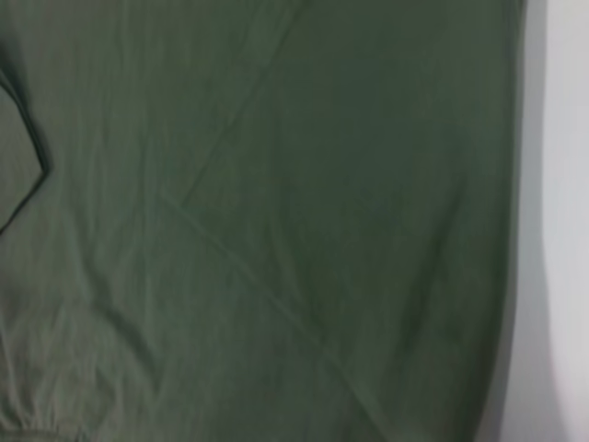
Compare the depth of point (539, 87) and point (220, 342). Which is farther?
It's point (220, 342).
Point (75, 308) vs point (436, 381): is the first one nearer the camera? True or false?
false
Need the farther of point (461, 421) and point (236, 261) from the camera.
Point (236, 261) is deeper.
